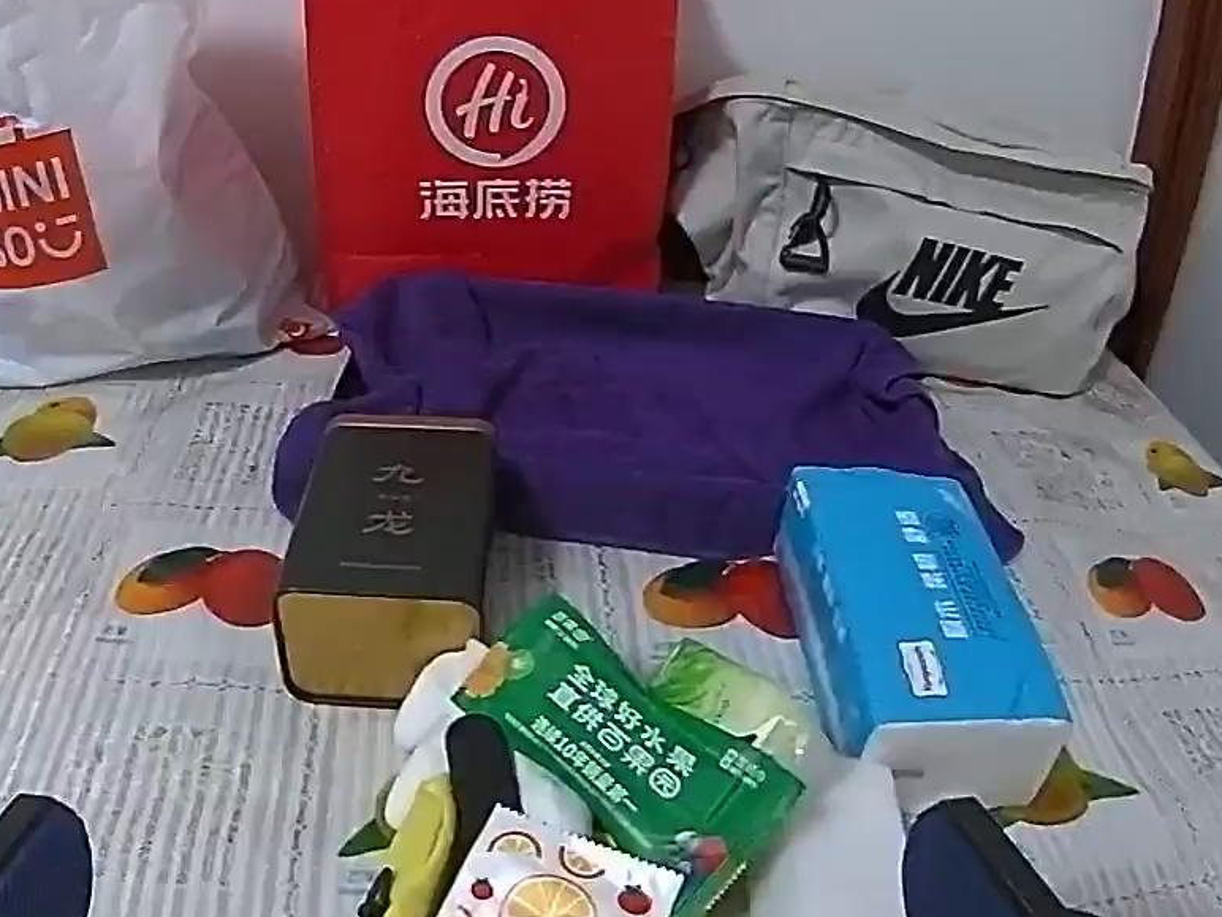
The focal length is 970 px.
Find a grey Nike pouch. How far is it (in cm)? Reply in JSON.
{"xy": [986, 252], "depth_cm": 57.3}
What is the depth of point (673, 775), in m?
0.29
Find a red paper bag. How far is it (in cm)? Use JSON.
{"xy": [485, 59], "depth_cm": 53.8}
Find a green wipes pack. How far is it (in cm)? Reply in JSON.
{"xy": [678, 795], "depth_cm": 29.1}
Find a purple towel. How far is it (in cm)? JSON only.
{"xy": [660, 423], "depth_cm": 55.0}
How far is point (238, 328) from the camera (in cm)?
58.0
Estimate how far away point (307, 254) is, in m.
0.66
